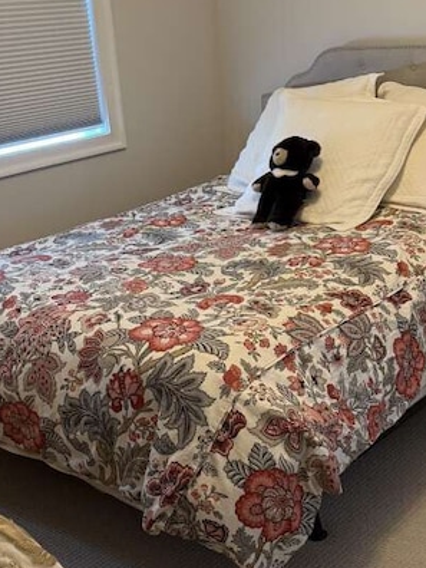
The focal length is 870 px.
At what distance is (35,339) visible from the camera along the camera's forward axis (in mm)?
2364

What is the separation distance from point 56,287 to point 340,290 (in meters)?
0.82

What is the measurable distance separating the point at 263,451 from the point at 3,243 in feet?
6.59

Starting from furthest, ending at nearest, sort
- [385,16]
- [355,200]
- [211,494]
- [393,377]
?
[385,16] > [355,200] > [393,377] > [211,494]

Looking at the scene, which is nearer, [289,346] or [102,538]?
[289,346]

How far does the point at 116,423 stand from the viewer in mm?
2178

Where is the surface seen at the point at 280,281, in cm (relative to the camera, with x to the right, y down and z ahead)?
(19, -1, 249)

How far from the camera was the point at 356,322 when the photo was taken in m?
2.31

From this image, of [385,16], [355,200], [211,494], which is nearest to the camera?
[211,494]

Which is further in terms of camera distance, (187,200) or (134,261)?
(187,200)

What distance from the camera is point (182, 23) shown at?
162 inches

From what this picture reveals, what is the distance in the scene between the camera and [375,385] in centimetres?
231

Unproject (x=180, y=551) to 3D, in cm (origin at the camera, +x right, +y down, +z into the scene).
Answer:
(-9, 71, 244)

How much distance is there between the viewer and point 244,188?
11.3 ft

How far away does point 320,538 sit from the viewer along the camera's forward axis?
2.41m

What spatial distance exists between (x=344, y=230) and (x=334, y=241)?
0.12 m

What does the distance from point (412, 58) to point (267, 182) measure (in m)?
0.94

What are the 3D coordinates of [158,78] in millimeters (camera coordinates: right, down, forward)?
(-260, -979, 4069)

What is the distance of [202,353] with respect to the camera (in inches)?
82.5

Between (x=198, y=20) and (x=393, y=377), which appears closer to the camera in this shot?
(x=393, y=377)

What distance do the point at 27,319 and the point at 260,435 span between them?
79 cm

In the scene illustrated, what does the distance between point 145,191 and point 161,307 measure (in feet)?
6.22

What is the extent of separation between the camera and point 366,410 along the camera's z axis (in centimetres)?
228
